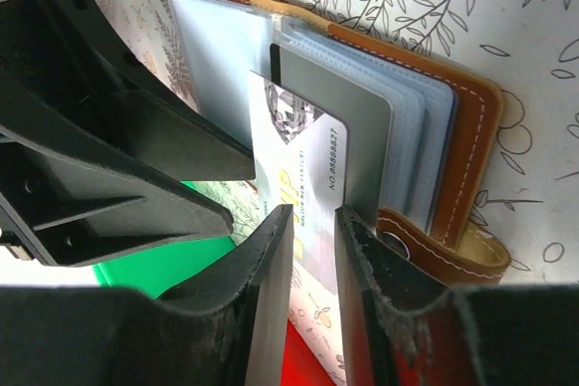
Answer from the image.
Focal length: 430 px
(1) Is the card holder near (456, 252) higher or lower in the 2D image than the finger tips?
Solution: lower
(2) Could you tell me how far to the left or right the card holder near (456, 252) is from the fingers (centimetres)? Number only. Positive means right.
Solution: +3.9
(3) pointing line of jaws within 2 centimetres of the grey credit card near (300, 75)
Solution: no
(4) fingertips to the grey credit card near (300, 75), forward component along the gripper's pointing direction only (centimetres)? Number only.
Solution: 3.1
